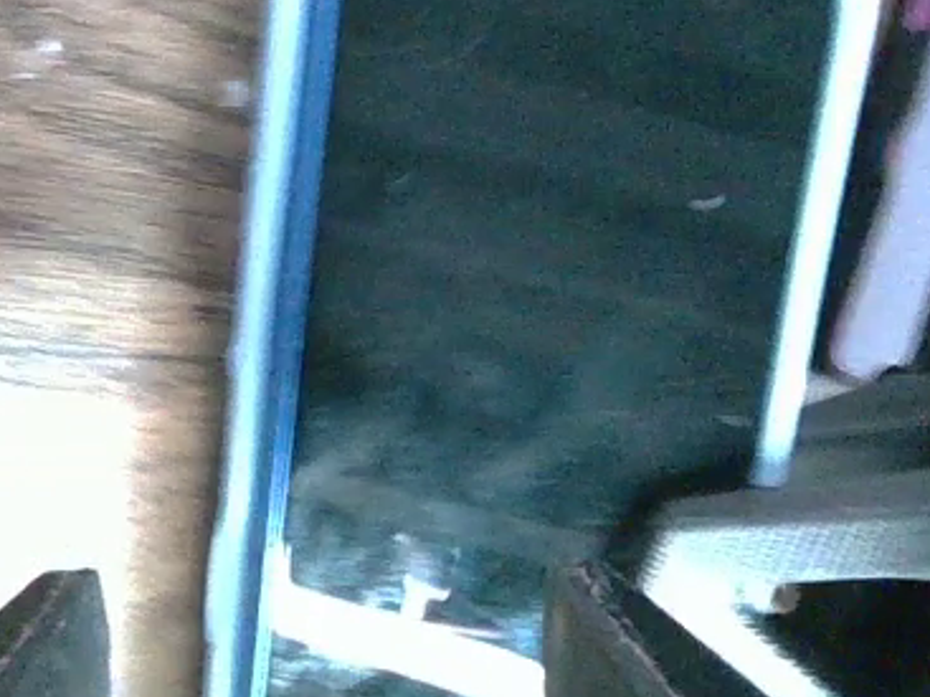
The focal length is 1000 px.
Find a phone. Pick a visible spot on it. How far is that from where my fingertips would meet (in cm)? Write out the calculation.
Where the fingertips would meet: at (325, 624), depth ≈ 9.5 cm
Phone: at (566, 64), depth ≈ 11.7 cm
Forward = object depth - fingertip depth = 11.7 - 9.5 = 2.2 cm
Right of the fingertips ≈ 2.9 cm
Down from the fingertips ≈ -5.8 cm
Straight-line distance = sqrt(forward^2 + right^2 + down^2) = sqrt(2.2^2 + 2.9^2 + (-5.8)^2) = 6.8 cm
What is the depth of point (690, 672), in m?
0.068
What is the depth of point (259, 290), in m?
0.121
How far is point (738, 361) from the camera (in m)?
0.129
